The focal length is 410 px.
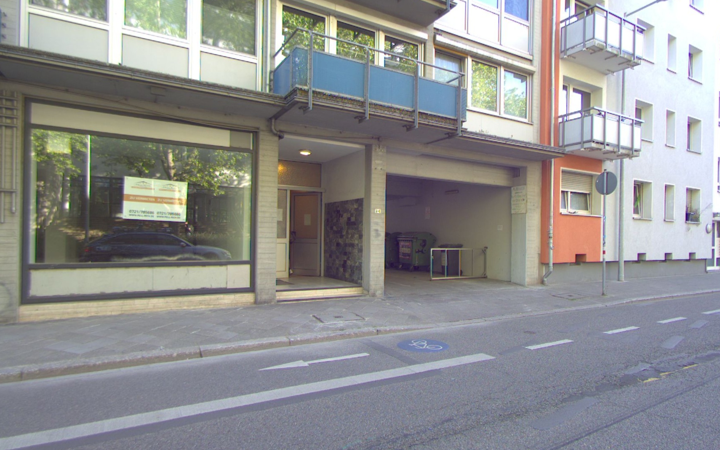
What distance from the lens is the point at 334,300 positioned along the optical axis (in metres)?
8.49

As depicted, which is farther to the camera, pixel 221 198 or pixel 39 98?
pixel 221 198

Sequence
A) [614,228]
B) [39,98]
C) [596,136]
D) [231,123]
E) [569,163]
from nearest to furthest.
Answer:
[39,98]
[231,123]
[596,136]
[569,163]
[614,228]

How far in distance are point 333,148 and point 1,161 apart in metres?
6.09

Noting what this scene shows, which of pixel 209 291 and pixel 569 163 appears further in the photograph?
pixel 569 163

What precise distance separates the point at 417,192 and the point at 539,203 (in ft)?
17.3

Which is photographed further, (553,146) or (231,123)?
(553,146)

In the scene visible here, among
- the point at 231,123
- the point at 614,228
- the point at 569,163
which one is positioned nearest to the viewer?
the point at 231,123

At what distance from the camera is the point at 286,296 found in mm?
8535

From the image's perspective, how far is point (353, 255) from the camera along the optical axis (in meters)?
9.93

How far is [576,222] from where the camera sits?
1294cm

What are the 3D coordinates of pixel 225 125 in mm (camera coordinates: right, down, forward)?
(-2552, -1815, 7984)

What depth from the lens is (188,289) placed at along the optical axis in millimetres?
7654

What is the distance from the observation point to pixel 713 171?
18.4m

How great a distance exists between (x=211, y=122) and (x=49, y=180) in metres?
6.17

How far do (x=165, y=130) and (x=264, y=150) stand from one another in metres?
1.77

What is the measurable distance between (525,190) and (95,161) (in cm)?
1278

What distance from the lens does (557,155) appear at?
41.0ft

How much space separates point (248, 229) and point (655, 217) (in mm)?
15098

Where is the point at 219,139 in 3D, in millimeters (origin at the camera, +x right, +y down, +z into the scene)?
(-2672, -1569, 7967)

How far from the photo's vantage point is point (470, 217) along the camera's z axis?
46.4 ft

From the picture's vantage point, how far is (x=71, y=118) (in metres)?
6.86

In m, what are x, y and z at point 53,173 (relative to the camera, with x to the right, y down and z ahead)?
(-7.93, -1.27, 10.93)
